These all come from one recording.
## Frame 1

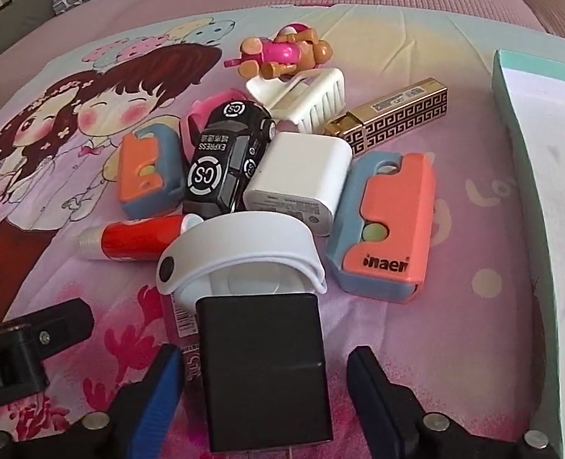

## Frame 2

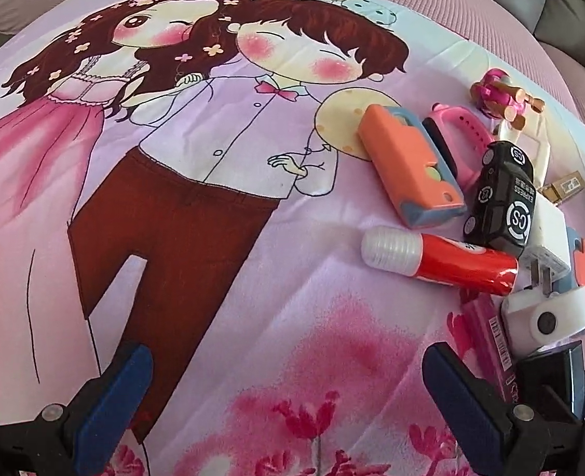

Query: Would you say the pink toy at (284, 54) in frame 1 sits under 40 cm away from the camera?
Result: yes
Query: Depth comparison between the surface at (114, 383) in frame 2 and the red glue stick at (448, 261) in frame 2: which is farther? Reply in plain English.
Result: That's the red glue stick at (448, 261) in frame 2.
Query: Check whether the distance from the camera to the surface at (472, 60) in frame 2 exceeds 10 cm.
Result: yes
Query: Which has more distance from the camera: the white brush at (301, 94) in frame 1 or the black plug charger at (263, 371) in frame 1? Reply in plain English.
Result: The white brush is farther.
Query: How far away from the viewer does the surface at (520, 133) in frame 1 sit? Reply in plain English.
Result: About 13.9 cm.
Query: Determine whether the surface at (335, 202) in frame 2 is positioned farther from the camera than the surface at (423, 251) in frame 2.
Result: yes
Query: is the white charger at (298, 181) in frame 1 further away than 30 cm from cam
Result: no
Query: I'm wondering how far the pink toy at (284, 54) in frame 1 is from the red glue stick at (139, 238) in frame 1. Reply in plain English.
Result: The distance is about 14.1 cm.
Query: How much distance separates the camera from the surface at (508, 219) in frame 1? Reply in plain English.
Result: Approximately 15.1 cm.
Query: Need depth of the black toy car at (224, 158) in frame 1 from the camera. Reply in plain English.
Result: Approximately 16.3 cm.
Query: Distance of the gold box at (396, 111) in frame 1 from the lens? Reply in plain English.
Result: Approximately 18.6 cm.
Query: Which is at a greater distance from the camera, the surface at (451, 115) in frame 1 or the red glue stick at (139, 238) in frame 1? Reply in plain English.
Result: My answer is the surface at (451, 115) in frame 1.
